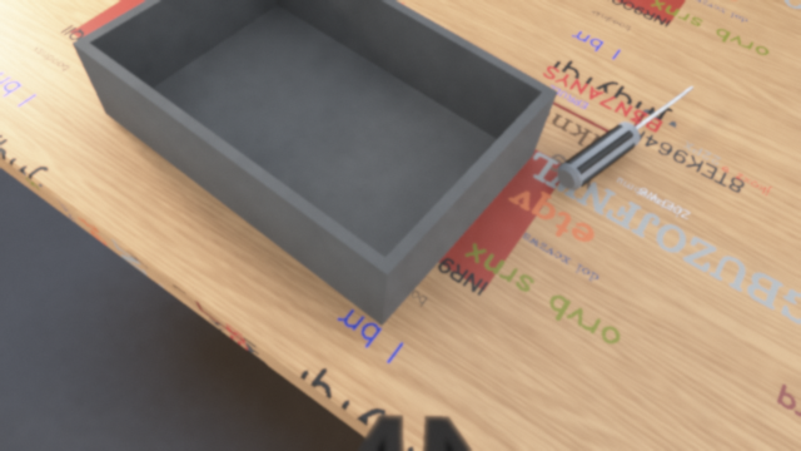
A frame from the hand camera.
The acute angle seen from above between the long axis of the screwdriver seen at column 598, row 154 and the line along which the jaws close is 40°.
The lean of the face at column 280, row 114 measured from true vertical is 90°.
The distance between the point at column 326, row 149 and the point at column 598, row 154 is 0.20 m.
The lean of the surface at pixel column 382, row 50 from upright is 0°.
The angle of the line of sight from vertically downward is 33°.
